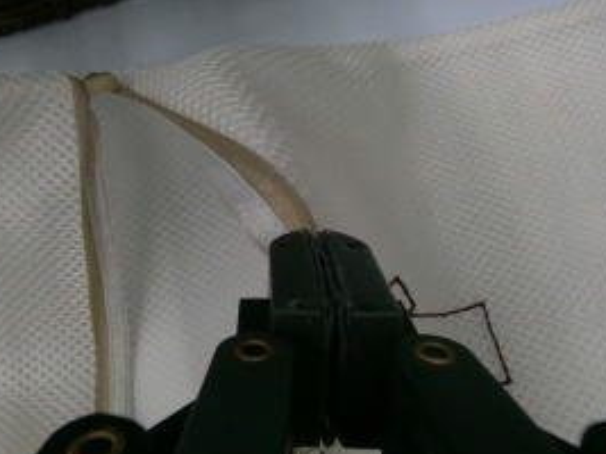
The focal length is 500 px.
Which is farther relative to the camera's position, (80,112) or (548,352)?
(548,352)

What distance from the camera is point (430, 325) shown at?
20.6 cm

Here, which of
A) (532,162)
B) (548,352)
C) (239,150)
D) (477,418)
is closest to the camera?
(477,418)

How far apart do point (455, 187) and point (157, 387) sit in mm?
153

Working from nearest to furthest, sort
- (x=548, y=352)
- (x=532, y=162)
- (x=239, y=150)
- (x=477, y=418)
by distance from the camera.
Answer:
(x=477, y=418) → (x=239, y=150) → (x=548, y=352) → (x=532, y=162)

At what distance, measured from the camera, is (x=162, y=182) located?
18.4cm

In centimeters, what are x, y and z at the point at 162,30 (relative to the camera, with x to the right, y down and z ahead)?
(-8.0, -11.2, 27.6)

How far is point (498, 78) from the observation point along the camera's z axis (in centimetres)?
25.0

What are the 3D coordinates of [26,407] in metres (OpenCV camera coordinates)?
(-0.103, 0.067, 0.174)

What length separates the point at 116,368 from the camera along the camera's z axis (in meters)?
0.177

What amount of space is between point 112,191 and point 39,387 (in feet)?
0.254

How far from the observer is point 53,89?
16.7 centimetres

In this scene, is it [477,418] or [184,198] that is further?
[184,198]

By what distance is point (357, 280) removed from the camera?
0.282ft

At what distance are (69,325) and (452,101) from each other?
199 millimetres

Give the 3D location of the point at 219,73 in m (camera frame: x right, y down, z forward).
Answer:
(-0.030, -0.054, 0.172)

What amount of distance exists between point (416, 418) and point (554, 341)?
165mm

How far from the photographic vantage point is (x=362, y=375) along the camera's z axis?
7.7 cm

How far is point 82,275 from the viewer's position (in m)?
0.177

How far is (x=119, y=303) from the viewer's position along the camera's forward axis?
18.0 cm

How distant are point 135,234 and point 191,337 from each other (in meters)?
0.044

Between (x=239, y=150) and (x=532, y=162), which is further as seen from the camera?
(x=532, y=162)

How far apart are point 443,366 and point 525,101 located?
0.211 meters
